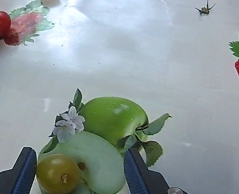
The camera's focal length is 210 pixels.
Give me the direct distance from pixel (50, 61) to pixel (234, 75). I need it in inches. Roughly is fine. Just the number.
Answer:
7
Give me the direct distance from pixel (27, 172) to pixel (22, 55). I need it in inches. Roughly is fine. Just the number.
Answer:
5
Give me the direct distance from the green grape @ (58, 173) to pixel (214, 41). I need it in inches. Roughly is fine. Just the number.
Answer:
7
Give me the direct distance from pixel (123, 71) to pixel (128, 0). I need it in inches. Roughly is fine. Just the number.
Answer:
5
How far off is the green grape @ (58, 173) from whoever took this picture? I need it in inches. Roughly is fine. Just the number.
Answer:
4
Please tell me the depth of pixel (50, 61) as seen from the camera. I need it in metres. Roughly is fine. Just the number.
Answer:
0.18
